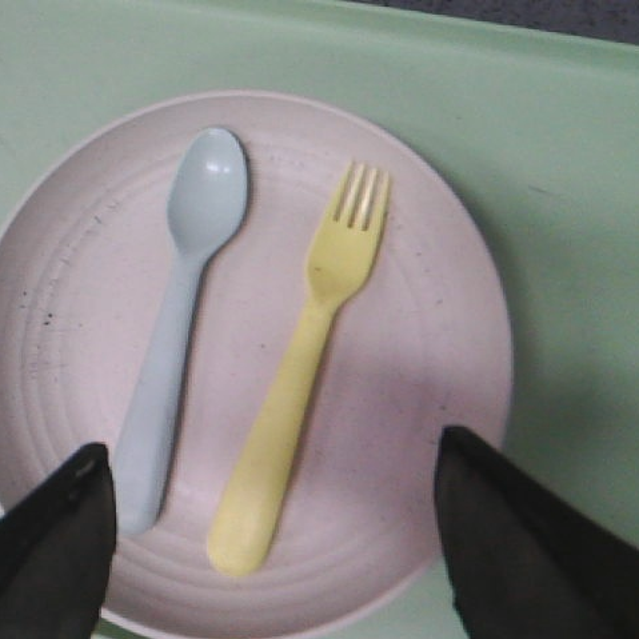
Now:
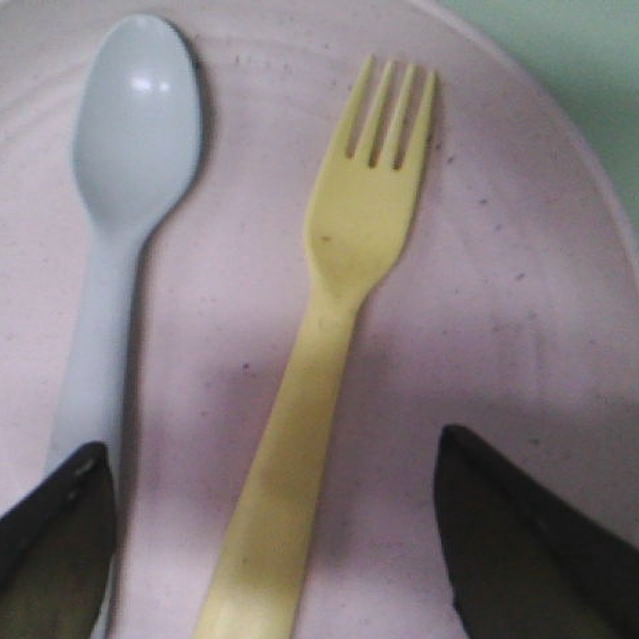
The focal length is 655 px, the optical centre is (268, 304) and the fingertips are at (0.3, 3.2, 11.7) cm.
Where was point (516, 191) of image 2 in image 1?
[438, 249]
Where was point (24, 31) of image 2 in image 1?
[147, 133]
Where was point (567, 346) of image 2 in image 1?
[464, 346]
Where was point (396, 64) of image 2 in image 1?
[366, 166]
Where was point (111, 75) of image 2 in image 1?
[195, 161]
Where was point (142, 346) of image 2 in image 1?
[198, 328]
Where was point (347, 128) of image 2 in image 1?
[335, 203]
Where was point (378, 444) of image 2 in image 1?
[342, 402]
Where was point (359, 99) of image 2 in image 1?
[343, 186]
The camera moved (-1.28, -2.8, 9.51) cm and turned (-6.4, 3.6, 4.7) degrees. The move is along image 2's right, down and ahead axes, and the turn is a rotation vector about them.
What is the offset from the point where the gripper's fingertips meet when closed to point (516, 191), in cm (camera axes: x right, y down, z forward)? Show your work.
Same point in image 1: (438, 249)
Lens distortion: small
Corrected for the turn = (438, 249) rotated by (6.4, -3.6, -4.7) degrees = (389, 163)
Shift in x = 389 - 516 = -127 px
Pixels from centre = 389 - 268 = 121 px
Depth = (focal length · move right - pixels from centre · move ahead) / shift = (655 · (-1.28) - 121 · 9.51) / (-127) = (-838.4 - 1150.71) / (-127) = -1989.11 / (-127) = 15.7 cm
Right of the camera = (x - centre x) · depth / focal length = (516 - 268) · 15.7 / 655 = 5.9 cm
Down from the camera = (y - centre y) · depth / focal length = (191 - 304) · 15.7 / 655 = -2.7 cm
From the fingertips = (right, down, depth) - fingertips = (5.9, -2.7, 15.7) - (0.3, 3.2, 11.7) = (5.6, -5.9, 4.0) cm
Would the fingertips close on that exact spot? no
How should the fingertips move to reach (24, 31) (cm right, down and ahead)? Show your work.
Same point in image 1: (147, 133)
Lens distortion: small
Corrected for the turn = (147, 133) rotated by (6.4, -3.6, -4.7) degrees = (81, 62)
Shift in x = 81 - 24 = 57 px
Pixels from centre = 81 - 268 = -187 px
Depth = (focal length · move right - pixels from centre · move ahead) / shift = (655 · (-1.28) - (-187) · 9.51) / 57 = (-838.4 - (-1778.37)) / 57 = 939.97 / 57 = 16.5 cm
Right of the camera = (x - centre x) · depth / focal length = (24 - 268) · 16.5 / 655 = -6.1 cm
Down from the camera = (y - centre y) · depth / focal length = (31 - 304) · 16.5 / 655 = -6.9 cm
From the fingertips = (right, down, depth) - fingertips = (-6.1, -6.9, 16.5) - (0.3, 3.2, 11.7) = (-6.4, -10.1, 4.8) cm
Would the fingertips close on that exact spot? no
